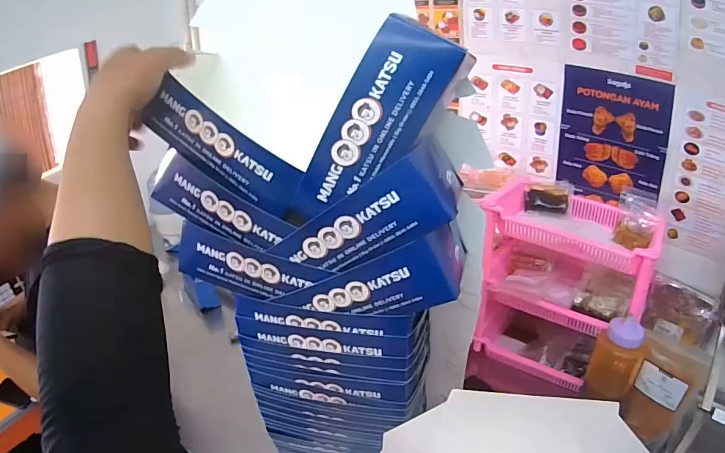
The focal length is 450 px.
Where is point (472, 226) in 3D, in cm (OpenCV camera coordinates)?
(11.0, -0.1, 44.8)

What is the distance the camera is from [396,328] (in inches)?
14.88

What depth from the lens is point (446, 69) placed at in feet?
0.96

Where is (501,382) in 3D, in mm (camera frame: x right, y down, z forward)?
(274, 300, 815)

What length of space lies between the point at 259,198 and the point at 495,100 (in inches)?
26.17

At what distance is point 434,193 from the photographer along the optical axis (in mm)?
332

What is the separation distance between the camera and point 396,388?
40.6 centimetres

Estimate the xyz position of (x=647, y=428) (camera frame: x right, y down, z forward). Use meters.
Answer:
(0.523, 0.345, 0.638)

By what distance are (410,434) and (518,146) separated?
2.169 feet

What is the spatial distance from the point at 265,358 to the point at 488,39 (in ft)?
2.42

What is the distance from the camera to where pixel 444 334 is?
0.52 meters

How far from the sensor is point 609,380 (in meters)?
0.61

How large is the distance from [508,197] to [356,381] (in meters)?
0.56

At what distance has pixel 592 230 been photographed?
758mm

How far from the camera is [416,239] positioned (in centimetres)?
34.2

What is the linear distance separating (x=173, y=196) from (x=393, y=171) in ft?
0.65

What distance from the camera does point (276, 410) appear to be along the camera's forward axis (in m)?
0.48
